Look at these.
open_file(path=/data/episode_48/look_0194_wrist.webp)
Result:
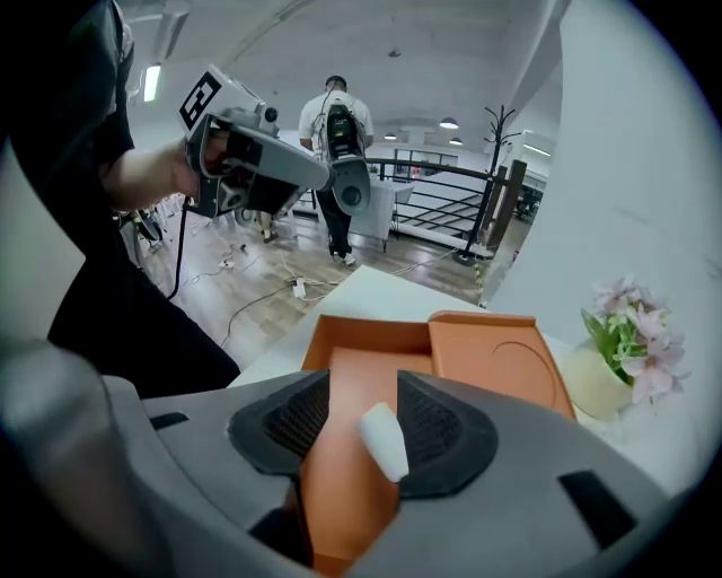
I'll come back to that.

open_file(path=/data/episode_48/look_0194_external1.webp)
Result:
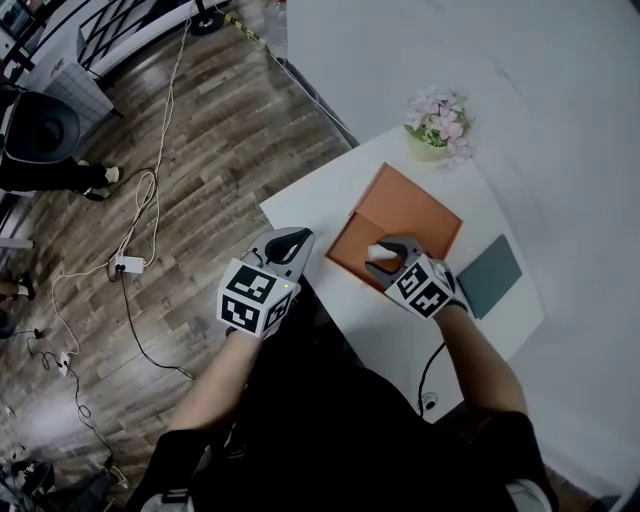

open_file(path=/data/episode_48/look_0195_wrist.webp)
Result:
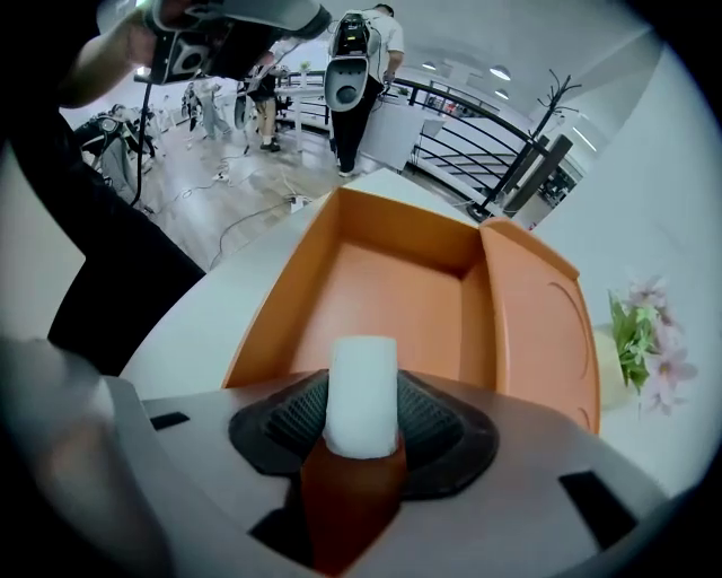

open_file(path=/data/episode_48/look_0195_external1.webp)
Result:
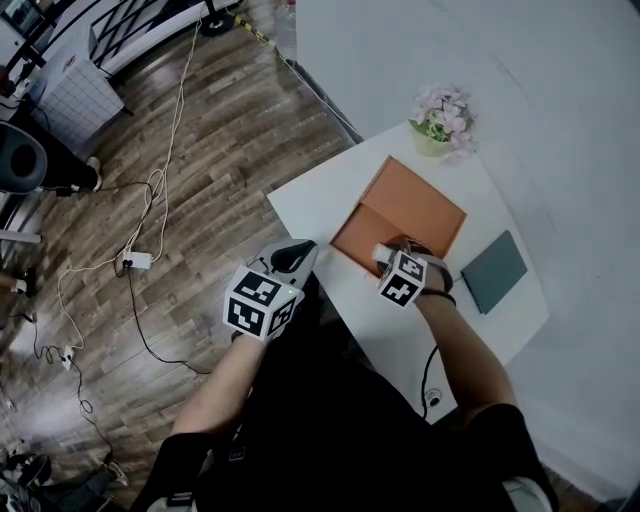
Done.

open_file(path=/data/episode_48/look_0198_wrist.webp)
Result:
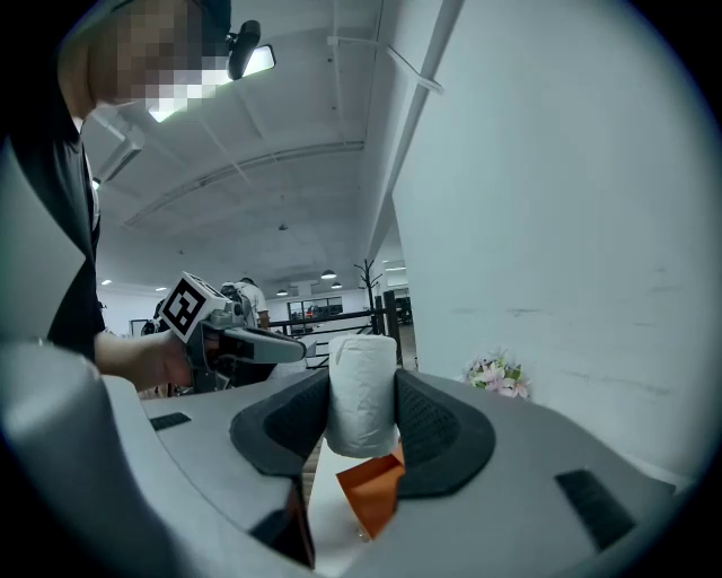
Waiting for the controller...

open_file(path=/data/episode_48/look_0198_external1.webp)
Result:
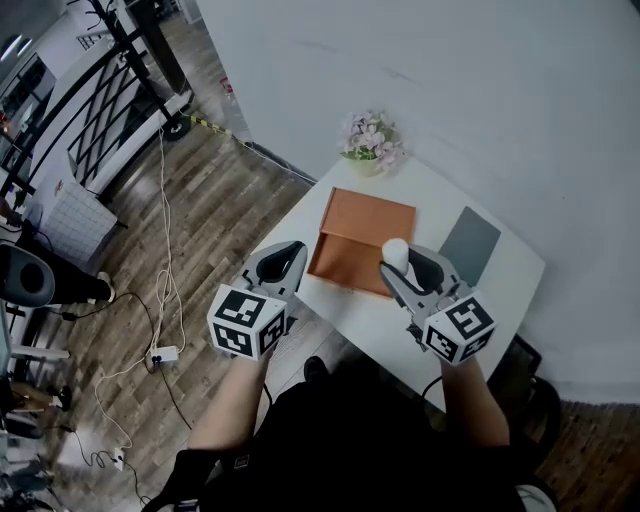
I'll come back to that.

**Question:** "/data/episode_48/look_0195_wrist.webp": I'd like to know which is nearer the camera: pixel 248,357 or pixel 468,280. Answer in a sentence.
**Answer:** That would be pixel 248,357.

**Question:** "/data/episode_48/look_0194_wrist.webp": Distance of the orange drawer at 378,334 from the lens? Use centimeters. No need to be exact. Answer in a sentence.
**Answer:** It's roughly 20 cm from the lens.

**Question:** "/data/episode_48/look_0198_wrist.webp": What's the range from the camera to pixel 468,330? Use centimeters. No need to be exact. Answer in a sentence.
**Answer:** It's 68 cm away.

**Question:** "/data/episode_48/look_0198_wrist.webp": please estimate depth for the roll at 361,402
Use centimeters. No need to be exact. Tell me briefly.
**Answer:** 9 cm from the camera.

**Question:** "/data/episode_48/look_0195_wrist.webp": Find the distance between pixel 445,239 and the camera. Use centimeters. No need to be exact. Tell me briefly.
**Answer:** 14 cm from the camera.

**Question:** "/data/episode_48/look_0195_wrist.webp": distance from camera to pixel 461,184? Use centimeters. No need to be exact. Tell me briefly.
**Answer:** 188 cm from the camera.

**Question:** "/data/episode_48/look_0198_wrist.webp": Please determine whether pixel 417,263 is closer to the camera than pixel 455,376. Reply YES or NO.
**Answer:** NO

